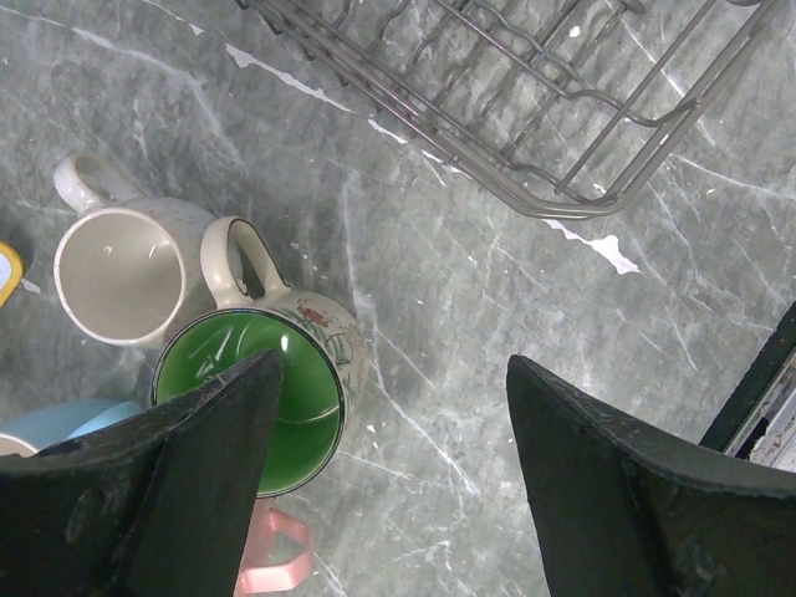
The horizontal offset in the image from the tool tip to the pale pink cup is 78 millimeters to the left.
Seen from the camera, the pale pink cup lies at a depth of 270 millimeters.
